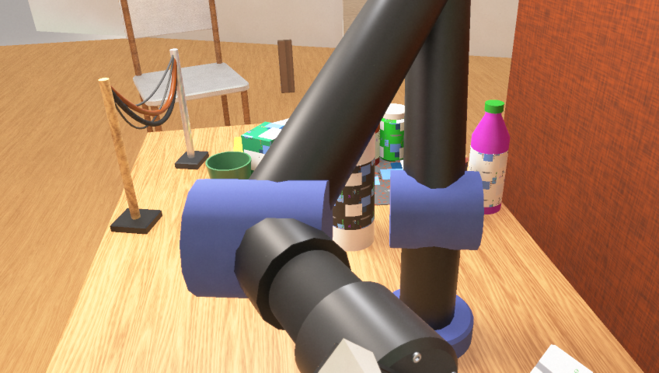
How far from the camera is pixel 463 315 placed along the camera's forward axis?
676 millimetres

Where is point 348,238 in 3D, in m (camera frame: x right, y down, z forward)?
(0.030, 0.081, 0.852)

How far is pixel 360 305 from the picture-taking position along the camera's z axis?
0.28m

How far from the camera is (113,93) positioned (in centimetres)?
85.5

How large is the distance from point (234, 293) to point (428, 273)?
0.954 feet

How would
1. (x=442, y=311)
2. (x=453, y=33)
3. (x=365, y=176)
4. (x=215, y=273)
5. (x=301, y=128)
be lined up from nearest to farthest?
1. (x=215, y=273)
2. (x=301, y=128)
3. (x=453, y=33)
4. (x=442, y=311)
5. (x=365, y=176)

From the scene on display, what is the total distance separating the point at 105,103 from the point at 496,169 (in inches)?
25.05

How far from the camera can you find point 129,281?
32.05 inches

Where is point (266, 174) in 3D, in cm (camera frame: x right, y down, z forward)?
(-4.6, -0.9, 39.9)

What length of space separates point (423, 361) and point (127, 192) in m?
0.77

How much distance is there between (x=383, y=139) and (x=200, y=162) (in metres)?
0.39

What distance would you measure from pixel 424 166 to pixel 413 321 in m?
0.33

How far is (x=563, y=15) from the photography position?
3.700 feet

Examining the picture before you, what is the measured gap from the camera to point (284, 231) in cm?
34.9

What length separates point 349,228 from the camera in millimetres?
843

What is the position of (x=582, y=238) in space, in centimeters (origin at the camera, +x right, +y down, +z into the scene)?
(52.5, 10.7, 113.4)

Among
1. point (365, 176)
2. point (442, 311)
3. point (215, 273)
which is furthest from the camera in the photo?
point (365, 176)

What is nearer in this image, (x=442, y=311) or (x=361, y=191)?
(x=442, y=311)

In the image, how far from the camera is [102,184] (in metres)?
2.56

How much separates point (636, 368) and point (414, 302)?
0.27 m

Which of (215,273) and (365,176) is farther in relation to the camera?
(365,176)

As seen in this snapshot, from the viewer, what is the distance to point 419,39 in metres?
0.49

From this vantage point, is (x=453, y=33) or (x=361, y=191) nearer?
(x=453, y=33)
